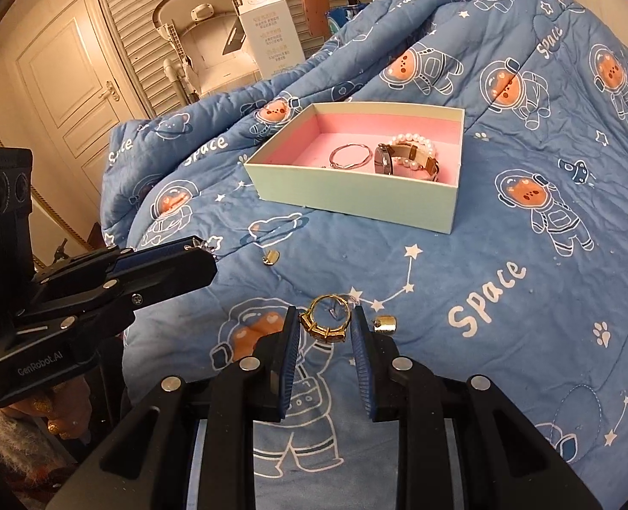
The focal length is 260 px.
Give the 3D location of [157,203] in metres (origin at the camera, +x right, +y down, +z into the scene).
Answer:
(-0.216, -0.068, 0.311)

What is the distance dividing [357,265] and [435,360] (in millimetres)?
91

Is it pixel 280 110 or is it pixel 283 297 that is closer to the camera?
pixel 283 297

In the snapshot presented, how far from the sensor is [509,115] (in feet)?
0.755

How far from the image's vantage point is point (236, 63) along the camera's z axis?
1.025 meters

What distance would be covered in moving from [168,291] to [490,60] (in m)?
0.405

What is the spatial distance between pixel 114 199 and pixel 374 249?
0.389 metres

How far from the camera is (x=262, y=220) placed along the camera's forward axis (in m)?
0.256

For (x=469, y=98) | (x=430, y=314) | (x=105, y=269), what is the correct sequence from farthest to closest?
(x=469, y=98), (x=430, y=314), (x=105, y=269)

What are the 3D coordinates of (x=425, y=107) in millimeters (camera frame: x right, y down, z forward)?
(126, -167, 246)

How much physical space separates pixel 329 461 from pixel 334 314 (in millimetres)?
97

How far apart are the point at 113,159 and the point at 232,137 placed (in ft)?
0.716

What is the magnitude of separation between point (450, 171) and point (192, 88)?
4.278ft

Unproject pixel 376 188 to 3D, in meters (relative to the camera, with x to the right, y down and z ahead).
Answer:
(0.048, -0.051, 0.194)

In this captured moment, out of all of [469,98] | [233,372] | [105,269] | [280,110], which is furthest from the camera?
[280,110]

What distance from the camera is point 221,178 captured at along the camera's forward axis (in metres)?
0.324

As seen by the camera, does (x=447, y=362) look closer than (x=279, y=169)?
Yes

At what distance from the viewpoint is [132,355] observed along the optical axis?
18.2 centimetres

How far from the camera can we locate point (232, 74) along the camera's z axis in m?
0.989

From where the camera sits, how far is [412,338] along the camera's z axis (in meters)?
0.150

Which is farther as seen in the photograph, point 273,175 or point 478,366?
point 273,175

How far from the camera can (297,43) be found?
0.471m

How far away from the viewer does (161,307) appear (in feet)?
0.683
